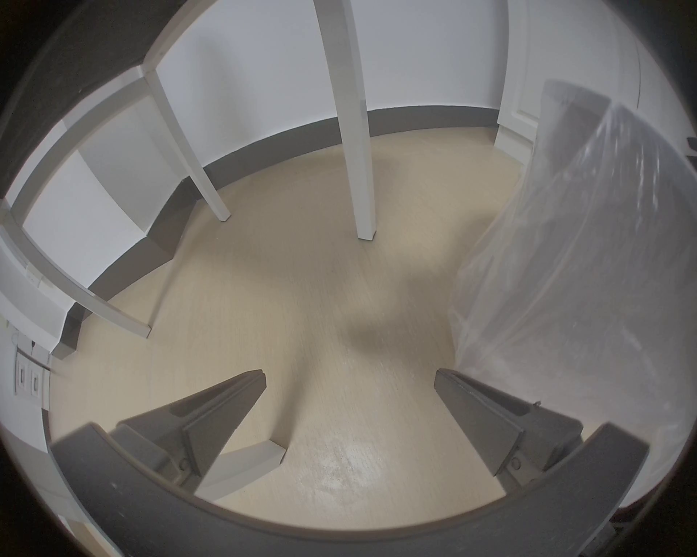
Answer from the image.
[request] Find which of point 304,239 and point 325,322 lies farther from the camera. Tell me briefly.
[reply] The more distant is point 304,239.
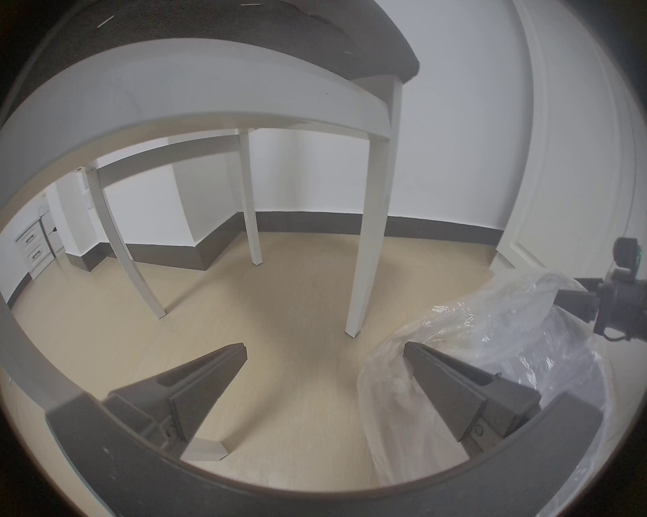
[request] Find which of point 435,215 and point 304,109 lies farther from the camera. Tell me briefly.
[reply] The more distant is point 435,215.
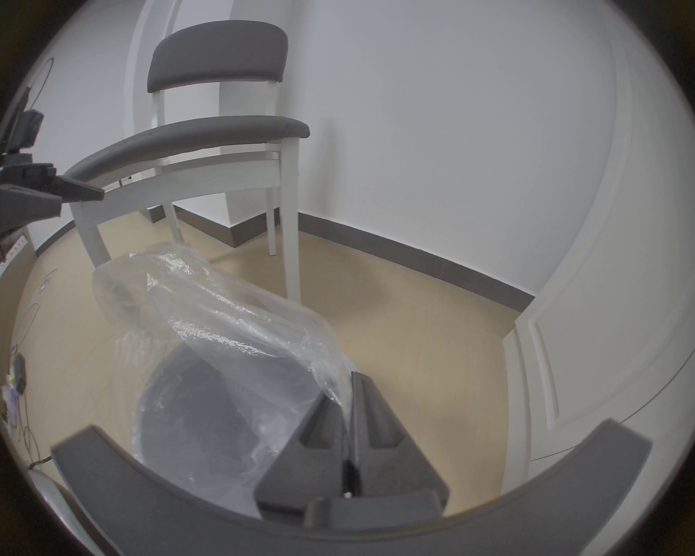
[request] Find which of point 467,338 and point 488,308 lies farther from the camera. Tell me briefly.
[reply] The more distant is point 488,308.
